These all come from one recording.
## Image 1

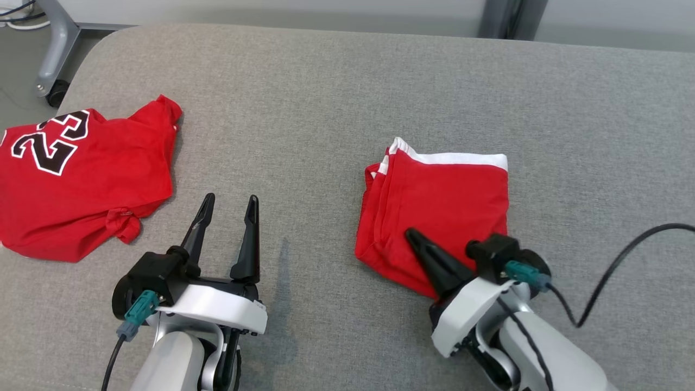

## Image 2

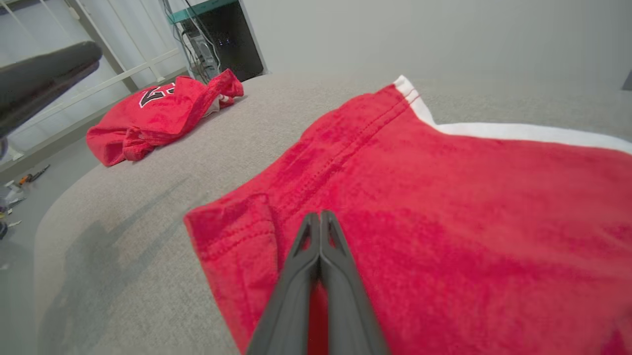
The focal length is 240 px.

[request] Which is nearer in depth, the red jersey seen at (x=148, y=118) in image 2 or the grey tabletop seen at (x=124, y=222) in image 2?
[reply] The grey tabletop
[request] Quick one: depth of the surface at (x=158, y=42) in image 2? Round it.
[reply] 68 in
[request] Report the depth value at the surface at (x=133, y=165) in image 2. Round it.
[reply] 12 in
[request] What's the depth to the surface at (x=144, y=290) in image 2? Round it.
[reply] 6 in
